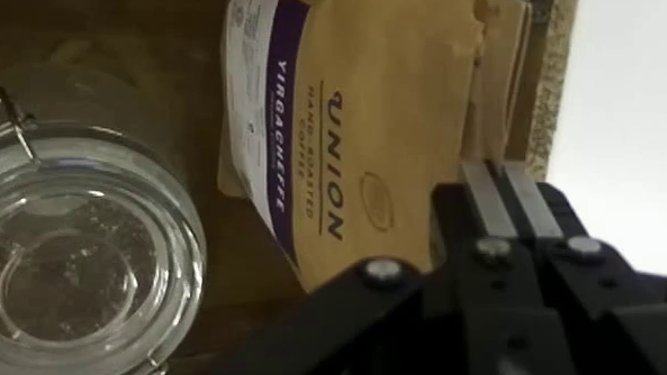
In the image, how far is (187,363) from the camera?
367 millimetres

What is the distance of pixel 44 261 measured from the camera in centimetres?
25.5

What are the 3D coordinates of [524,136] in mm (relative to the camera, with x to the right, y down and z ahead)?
(66, -18, 263)

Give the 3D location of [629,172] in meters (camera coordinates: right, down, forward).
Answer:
(0.184, -0.010, 0.477)

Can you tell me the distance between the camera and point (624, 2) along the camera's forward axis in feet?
1.400

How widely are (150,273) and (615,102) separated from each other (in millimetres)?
304

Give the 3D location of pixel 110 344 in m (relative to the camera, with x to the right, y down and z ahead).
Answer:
(-0.077, 0.054, 0.275)

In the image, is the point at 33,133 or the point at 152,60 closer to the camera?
the point at 33,133

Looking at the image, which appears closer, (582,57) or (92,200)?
(92,200)

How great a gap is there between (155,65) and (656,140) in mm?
310

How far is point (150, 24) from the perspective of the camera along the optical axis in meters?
0.338

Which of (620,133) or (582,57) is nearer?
(582,57)

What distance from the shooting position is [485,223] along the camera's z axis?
14.0 cm

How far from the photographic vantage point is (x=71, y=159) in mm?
250

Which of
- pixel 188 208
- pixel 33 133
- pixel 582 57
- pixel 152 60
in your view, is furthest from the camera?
pixel 582 57

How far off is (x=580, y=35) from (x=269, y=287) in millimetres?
222

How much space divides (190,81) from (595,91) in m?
0.237

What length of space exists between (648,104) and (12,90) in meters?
0.361

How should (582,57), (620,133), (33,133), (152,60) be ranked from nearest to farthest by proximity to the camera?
(33,133)
(152,60)
(582,57)
(620,133)

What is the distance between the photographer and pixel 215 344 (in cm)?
38.3

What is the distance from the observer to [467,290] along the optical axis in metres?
0.113

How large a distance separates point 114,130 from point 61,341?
0.074 m

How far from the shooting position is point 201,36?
348 mm
